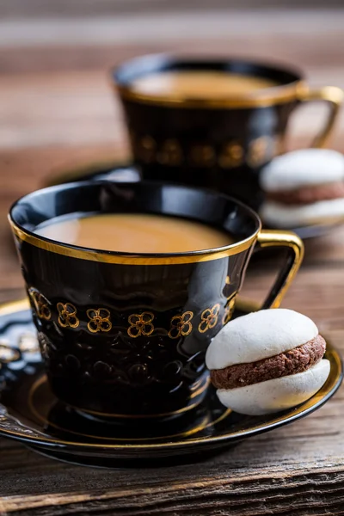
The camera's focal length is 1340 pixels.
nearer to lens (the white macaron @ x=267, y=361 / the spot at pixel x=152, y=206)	The white macaron @ x=267, y=361
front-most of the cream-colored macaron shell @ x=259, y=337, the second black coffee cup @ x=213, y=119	The cream-colored macaron shell
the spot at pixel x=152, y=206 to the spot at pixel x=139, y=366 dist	3.1 inches
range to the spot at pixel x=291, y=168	24.7 inches
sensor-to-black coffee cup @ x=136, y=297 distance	17.2 inches
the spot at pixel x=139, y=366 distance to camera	17.7 inches
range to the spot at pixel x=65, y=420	18.1 inches
